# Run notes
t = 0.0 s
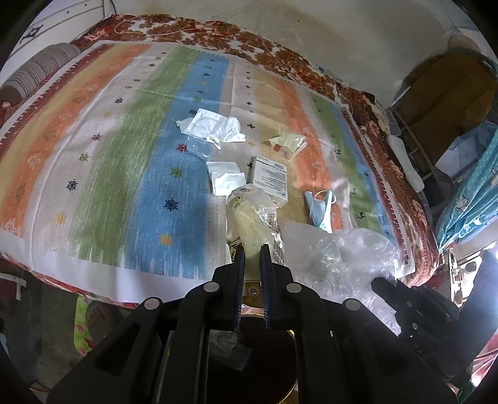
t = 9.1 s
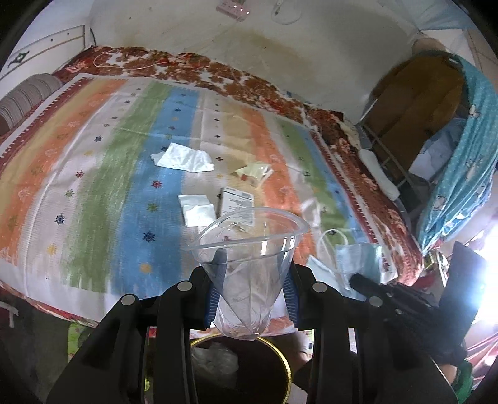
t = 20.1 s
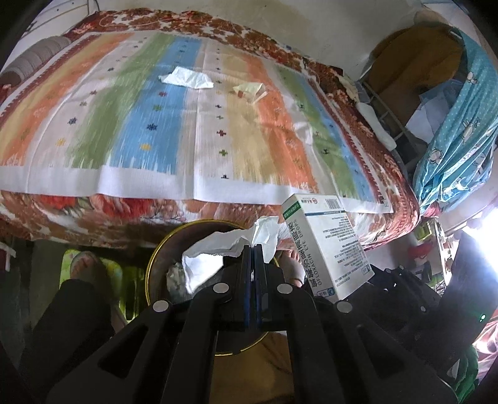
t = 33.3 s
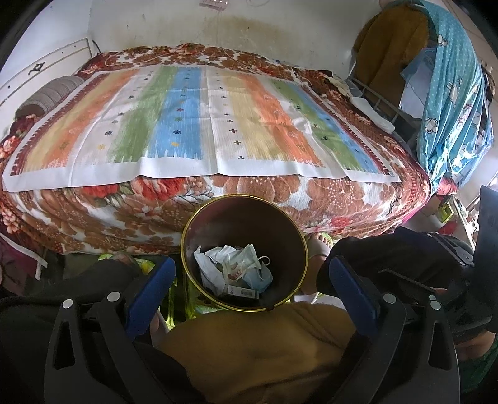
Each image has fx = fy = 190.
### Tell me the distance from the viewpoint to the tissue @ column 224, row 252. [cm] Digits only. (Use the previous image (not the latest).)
15

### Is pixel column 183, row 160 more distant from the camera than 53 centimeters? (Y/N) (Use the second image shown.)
N

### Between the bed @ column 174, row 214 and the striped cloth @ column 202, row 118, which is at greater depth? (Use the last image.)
striped cloth

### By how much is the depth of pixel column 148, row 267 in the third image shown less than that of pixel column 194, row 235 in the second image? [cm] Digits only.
8

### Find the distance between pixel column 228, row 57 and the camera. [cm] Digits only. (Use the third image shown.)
60

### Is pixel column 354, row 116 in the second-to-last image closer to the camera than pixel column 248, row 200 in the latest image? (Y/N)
N

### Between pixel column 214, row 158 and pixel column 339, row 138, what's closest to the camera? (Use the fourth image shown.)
pixel column 214, row 158

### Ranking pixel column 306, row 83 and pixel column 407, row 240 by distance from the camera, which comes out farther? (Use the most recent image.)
pixel column 306, row 83

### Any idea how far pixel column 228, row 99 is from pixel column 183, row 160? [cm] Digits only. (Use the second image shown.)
54

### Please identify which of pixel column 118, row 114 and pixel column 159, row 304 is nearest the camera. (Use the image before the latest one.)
pixel column 159, row 304

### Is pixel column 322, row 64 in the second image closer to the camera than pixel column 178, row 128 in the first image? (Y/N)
N

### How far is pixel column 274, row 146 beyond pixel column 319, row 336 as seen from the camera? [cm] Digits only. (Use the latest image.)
14

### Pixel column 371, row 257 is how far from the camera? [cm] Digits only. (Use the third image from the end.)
16

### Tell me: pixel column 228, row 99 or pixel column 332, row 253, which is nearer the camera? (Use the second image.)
pixel column 332, row 253

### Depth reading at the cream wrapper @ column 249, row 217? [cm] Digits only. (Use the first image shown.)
12

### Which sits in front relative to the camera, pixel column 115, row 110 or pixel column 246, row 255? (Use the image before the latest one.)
pixel column 246, row 255

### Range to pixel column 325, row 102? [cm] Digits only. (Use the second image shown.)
116

